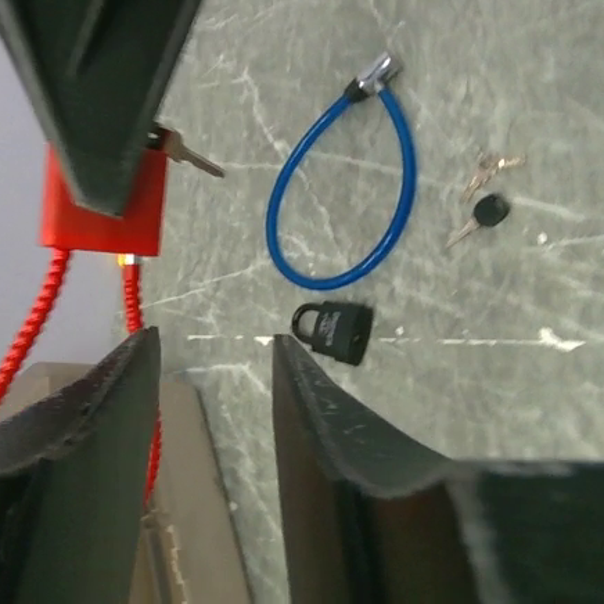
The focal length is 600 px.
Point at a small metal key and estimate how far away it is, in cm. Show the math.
Position in the image: (493, 208)
Edge pixels: (461, 240), (503, 198)
Size in the image = √((503 − 461)² + (240 − 198)²) = 59 px
Physical size ≈ 4.9 cm
Depth = focal length × physical size ÷ size in the image = 600 × 4.9 ÷ 59 = 49.8 cm
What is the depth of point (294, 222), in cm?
66.7
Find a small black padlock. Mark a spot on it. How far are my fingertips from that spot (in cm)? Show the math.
Where the fingertips would meet: pixel (216, 345), depth ≈ 14.9 cm
Small black padlock: pixel (338, 340), depth ≈ 55.6 cm
Forward = object depth − fingertip depth = 55.6 − 14.9 = 40.7 cm
Right of the fingertips ≈ 9.7 cm
Down from the fingertips ≈ 4.3 cm
Straight-line distance = √(forward² + right² + down²) = √(40.7² + 9.7² + 4.3²) = 42.1 cm
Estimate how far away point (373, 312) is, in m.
0.57
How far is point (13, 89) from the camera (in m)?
0.77
